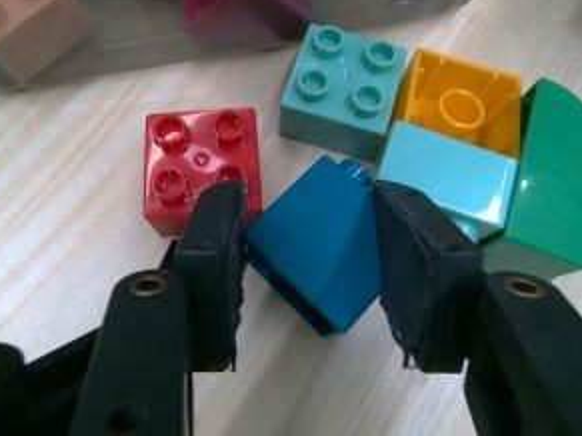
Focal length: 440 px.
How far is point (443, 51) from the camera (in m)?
0.157
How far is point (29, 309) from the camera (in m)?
0.125
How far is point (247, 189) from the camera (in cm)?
10.3
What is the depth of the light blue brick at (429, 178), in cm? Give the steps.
Actual size ≈ 3.2 cm
Edges: (380, 161), (508, 205)
Size in the image = √((508 - 380)² + (205 - 161)²) = 135 px
Depth = focal length × actual size / size in the image = 440 × 3.2 / 135 = 10.4 cm
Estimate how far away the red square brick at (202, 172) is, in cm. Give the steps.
Actual size ≈ 3.1 cm
Edges: (144, 176), (258, 169)
Size in the image = √((258 - 144)² + (176 - 169)²) = 114 px
Depth = focal length × actual size / size in the image = 440 × 3.1 / 114 = 12.0 cm
